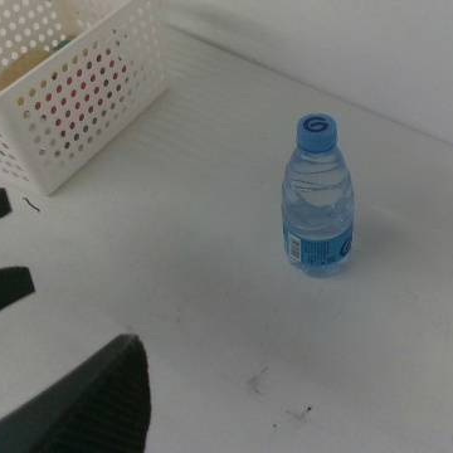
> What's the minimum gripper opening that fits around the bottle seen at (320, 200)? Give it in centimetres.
6.1 cm
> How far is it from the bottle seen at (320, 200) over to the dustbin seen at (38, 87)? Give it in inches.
11.5 in
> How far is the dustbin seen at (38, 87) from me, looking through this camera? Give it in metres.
0.539 m
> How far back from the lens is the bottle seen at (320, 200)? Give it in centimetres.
46.5 cm
